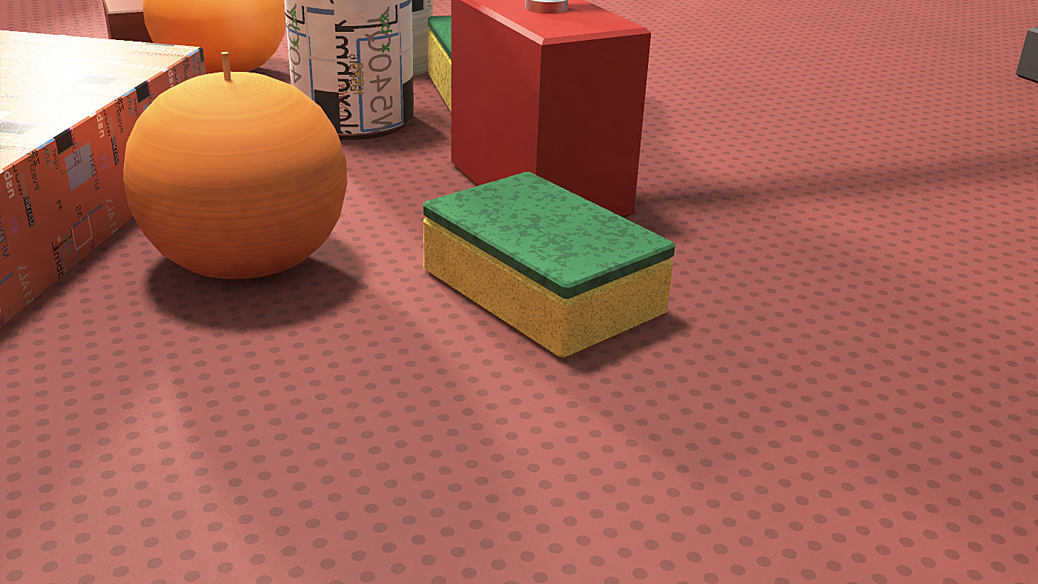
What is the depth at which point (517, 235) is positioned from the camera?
38.2 cm

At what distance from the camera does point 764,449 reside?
0.325 m

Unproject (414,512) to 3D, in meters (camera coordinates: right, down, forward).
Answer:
(-0.030, 0.063, 0.294)

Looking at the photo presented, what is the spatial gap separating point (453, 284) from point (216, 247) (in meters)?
0.091

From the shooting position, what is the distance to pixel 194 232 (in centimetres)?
36.9

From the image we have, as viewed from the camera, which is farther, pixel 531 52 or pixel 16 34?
pixel 16 34

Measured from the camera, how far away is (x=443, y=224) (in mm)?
397

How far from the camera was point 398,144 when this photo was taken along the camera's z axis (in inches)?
21.40

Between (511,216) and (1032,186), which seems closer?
(511,216)

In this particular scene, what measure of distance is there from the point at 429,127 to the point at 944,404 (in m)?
0.319

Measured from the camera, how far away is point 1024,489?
0.311 m

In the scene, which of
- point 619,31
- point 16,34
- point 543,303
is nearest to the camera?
point 543,303

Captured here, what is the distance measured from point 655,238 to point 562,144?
0.075m

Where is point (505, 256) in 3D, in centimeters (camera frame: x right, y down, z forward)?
(-0.5, -1.3, 37.2)

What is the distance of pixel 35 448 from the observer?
1.028 feet

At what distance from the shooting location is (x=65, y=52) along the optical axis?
0.487 metres

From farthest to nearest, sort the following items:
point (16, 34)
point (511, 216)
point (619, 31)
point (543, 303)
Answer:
point (16, 34)
point (619, 31)
point (511, 216)
point (543, 303)

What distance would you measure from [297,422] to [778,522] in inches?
5.96

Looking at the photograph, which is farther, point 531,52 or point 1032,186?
point 1032,186

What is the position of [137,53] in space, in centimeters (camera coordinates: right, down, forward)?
(-18.1, -11.3, 48.8)

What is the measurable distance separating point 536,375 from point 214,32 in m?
0.343

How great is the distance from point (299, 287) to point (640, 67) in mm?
170

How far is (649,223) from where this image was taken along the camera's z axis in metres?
0.468
